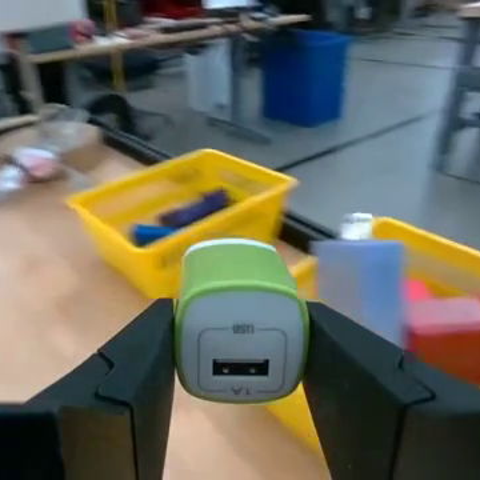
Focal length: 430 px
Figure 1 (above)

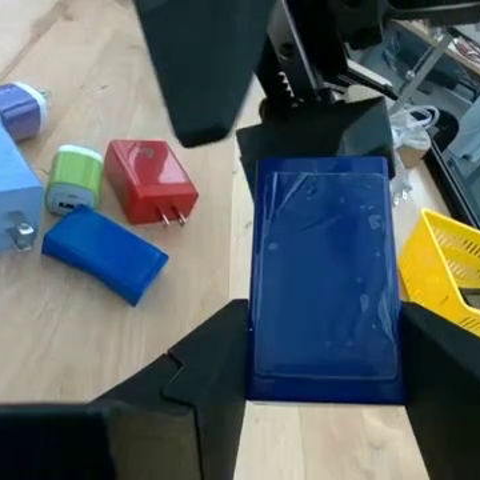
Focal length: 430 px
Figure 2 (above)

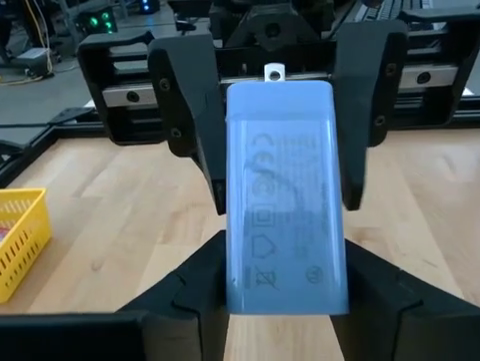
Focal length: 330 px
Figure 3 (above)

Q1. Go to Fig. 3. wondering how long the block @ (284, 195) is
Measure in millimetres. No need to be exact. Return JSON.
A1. {"value_mm": 53}

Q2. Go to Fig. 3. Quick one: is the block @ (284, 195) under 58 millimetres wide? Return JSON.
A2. {"value": true}

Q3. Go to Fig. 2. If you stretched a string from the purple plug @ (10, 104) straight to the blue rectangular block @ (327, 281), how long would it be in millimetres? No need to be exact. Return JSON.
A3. {"value_mm": 262}

